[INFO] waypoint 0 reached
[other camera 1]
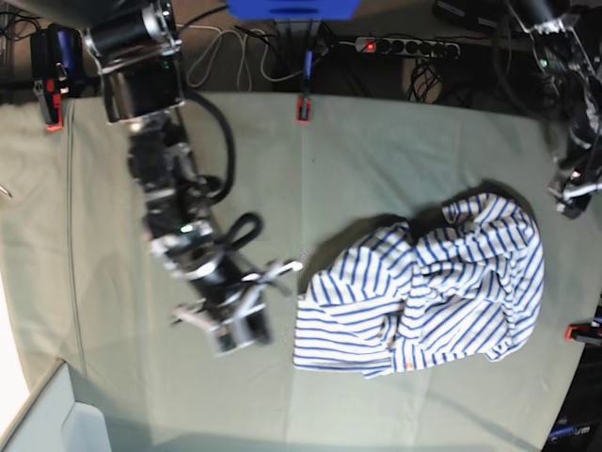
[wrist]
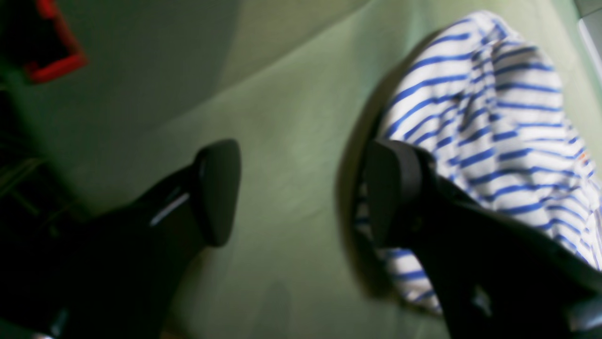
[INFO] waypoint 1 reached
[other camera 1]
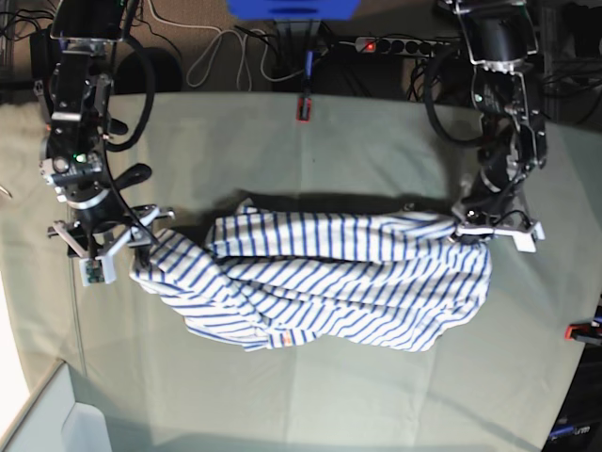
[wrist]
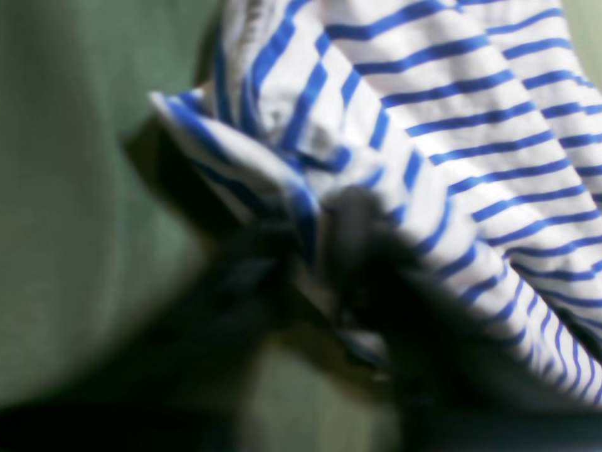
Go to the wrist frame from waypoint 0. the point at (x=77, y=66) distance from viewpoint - 16cm
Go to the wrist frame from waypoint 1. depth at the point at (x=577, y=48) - 25cm
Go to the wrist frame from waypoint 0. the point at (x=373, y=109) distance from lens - 23cm
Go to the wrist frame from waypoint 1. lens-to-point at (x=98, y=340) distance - 11cm
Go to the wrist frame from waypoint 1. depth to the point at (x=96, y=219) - 11cm
